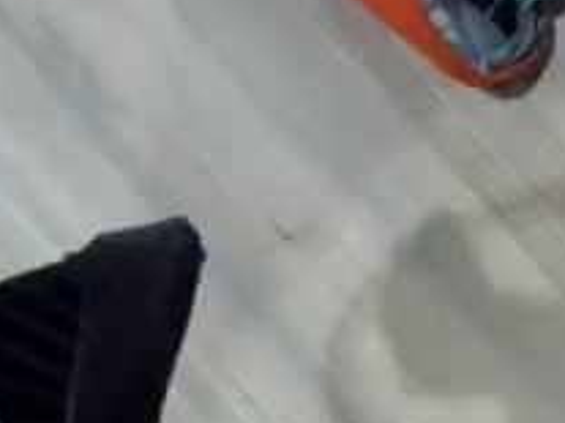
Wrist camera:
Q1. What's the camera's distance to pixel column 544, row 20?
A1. 39.0 cm or so.

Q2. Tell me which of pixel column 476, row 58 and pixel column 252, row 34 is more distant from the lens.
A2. It's pixel column 252, row 34.

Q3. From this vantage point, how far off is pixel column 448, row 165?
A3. The depth is 42.4 cm.

